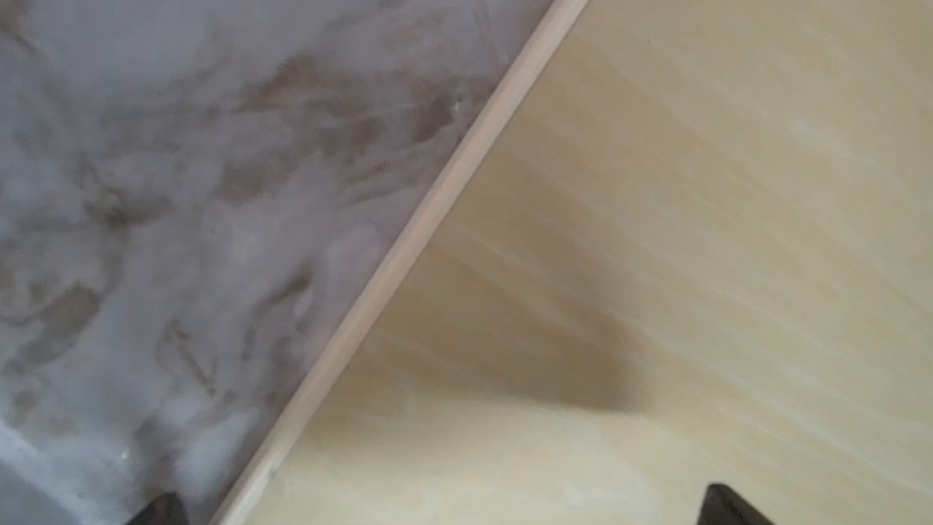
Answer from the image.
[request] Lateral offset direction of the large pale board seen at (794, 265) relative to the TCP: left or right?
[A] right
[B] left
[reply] A
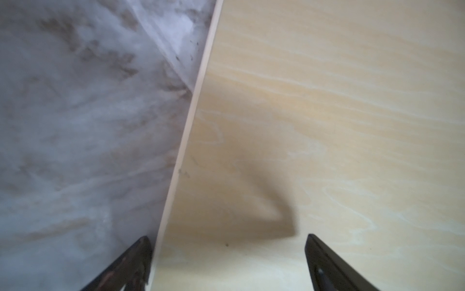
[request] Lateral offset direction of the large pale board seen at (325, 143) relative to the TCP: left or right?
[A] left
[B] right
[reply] B
